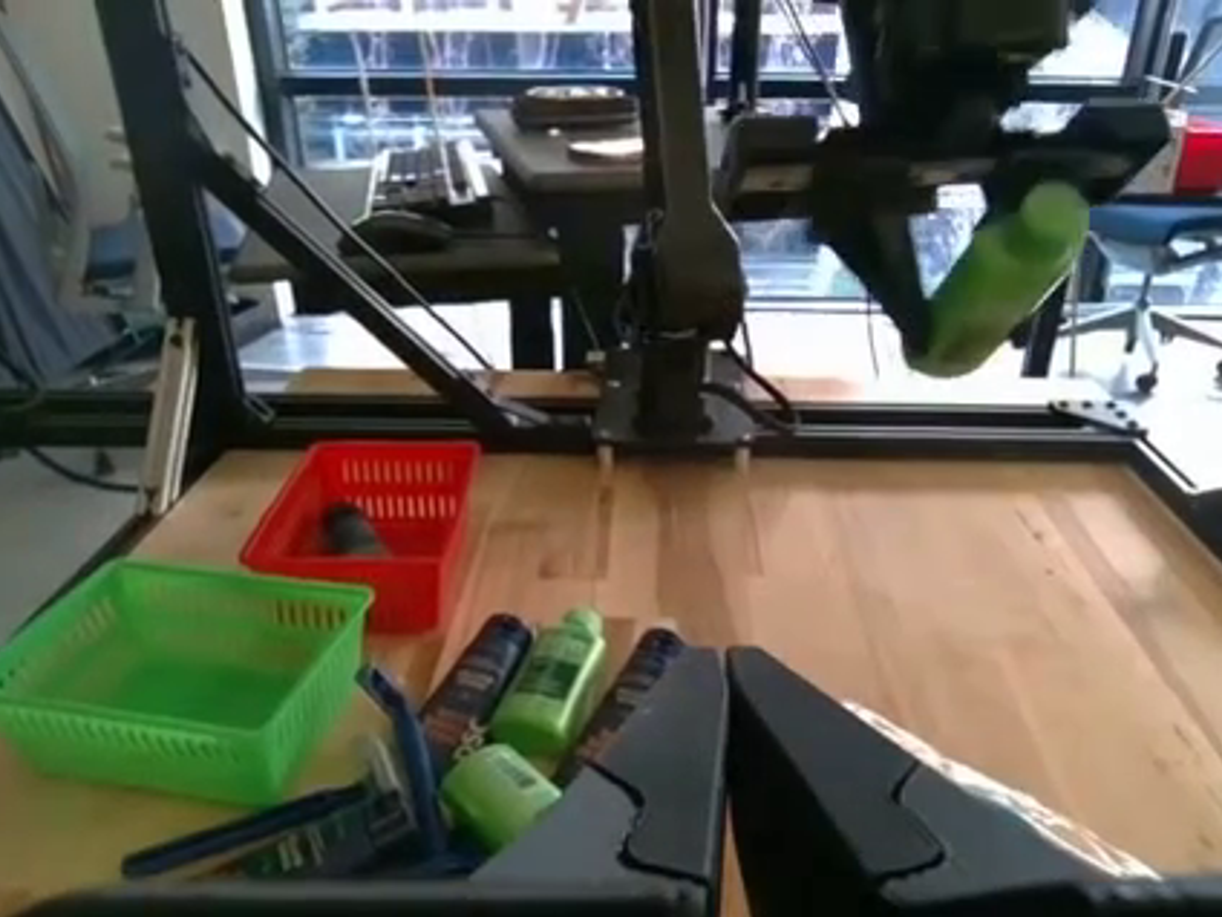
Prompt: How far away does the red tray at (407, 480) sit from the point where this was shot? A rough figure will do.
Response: 633 mm.

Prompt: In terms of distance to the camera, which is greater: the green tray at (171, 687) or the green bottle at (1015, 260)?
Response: The green tray.

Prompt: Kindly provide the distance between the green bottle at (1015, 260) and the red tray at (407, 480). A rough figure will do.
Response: 418 mm.

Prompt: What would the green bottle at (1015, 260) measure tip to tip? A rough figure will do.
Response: 90 mm.

